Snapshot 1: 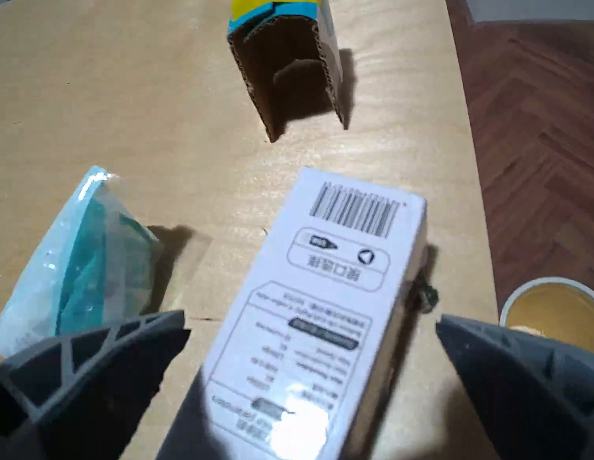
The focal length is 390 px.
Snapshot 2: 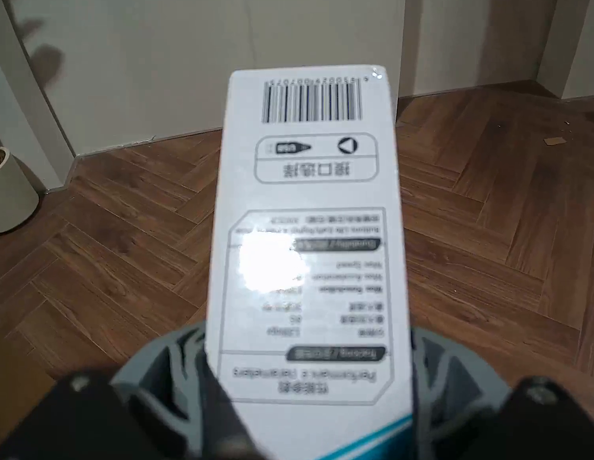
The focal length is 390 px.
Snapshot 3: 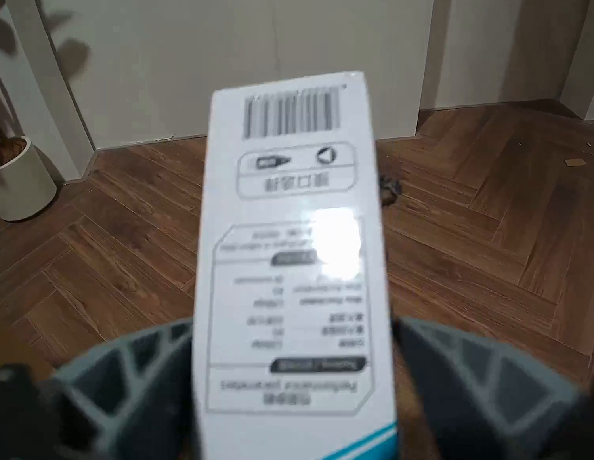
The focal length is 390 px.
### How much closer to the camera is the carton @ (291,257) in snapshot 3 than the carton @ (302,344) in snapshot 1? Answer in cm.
2.0

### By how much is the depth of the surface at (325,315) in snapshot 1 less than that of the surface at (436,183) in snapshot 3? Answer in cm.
113.9

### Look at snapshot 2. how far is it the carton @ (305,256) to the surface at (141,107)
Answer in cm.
155.0

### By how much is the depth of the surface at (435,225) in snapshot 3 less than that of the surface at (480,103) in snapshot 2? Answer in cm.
42.0

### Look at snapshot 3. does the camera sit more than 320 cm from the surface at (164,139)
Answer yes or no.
No.

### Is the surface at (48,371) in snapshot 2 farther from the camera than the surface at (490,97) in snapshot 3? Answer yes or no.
No.

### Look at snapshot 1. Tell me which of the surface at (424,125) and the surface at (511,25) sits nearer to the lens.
surface at (424,125)

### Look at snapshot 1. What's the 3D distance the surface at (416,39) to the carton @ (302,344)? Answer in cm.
20.0

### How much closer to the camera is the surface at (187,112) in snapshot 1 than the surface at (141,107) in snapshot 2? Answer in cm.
120.2

